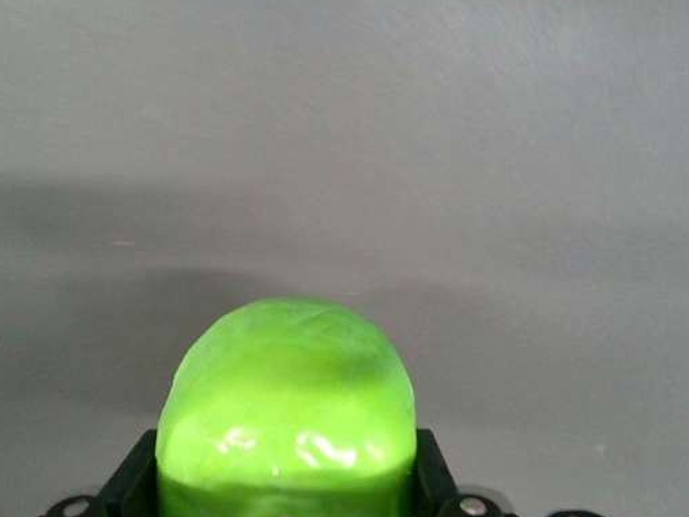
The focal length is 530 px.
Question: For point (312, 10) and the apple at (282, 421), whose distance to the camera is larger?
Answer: point (312, 10)

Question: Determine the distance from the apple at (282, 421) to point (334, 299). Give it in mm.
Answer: 152

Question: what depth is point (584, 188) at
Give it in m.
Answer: 0.271

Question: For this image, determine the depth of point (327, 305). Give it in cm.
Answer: 16.4

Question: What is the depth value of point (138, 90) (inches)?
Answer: 9.1

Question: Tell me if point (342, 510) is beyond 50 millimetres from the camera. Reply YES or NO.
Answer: YES.

